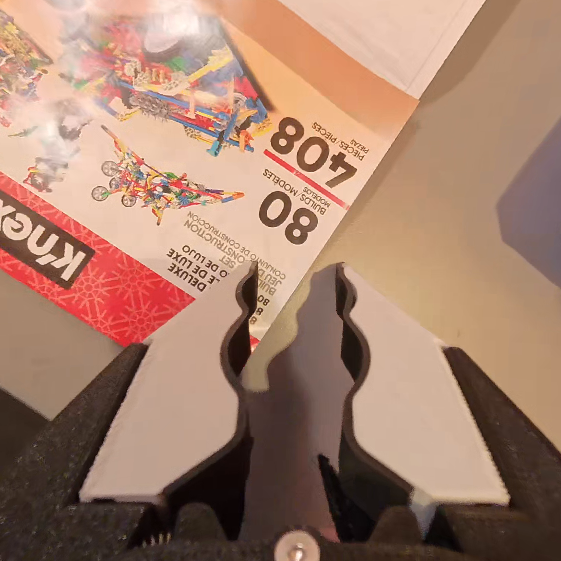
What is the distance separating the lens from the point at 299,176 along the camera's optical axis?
15.8 cm

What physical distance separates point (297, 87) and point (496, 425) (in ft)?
0.47

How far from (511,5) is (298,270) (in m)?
0.14

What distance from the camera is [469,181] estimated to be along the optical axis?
0.16 m

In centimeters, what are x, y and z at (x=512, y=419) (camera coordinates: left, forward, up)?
(-4.6, 7.2, -2.7)

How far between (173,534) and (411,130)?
0.16 meters

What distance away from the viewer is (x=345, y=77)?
160mm

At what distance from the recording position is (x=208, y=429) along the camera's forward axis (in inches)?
2.83

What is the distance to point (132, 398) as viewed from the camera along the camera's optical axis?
79mm

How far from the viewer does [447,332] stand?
15.5 centimetres

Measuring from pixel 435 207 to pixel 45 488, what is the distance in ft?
0.51

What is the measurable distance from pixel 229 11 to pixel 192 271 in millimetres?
102

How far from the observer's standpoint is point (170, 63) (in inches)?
6.28

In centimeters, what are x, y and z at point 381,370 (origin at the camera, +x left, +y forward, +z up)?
(-2.3, 8.4, -2.1)

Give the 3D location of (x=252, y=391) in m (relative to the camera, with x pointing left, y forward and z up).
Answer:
(0.011, 0.152, -0.045)

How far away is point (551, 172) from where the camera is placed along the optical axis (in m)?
0.16

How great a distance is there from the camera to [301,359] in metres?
0.15
